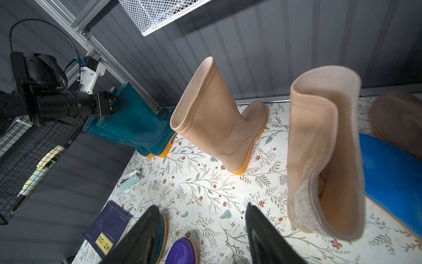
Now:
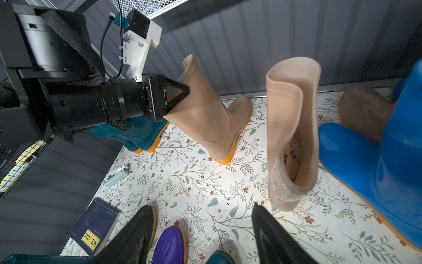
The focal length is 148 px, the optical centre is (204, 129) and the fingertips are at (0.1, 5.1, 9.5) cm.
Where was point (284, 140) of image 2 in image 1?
[312, 162]
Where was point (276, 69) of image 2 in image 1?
[303, 79]
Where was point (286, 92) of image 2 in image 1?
[315, 107]
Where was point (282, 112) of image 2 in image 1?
[309, 128]
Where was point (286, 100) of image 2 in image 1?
[315, 116]
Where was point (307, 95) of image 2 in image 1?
[343, 113]
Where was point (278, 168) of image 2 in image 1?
[306, 191]
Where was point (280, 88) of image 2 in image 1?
[308, 103]
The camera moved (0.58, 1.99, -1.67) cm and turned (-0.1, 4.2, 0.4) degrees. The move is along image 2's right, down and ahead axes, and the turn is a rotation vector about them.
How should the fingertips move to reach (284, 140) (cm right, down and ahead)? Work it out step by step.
Match in image 1: (312, 162)
Lens distortion: small
Corrected for the turn = (312, 162) rotated by (0.1, -4.2, -0.4) degrees = (296, 159)
Parallax in y = 159 - 140 = 19 px
Pixels from centre = 159 - 129 = 30 px
Depth = (focal length * move down - pixels from centre * move ahead) / parallax = (148 * 1.99 - 30 * (-1.67)) / 19 = (294.52 - (-50.1)) / 19 = 344.62 / 19 = 18.1 cm
Right of the camera ≈ 9.7 cm
Down from the camera ≈ 1.2 cm
From the fingertips = (right, down, depth) - fingertips = (9.7, 1.2, 18.1) - (0.1, 5.1, 9.5) = (9.6, -3.9, 8.6) cm
Between the fingers? no
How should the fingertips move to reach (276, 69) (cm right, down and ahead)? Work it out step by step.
Match in image 1: (303, 79)
Lens distortion: small, but non-square pixels can throw off triangulation
Depth by eye ≈ 19.6 cm
Right of the camera ≈ 9.6 cm
Down from the camera ≈ -7.4 cm
From the fingertips = (right, down, depth) - fingertips = (9.6, -7.4, 19.6) - (0.1, 5.1, 9.5) = (9.5, -12.5, 10.1) cm
Between the fingers? no
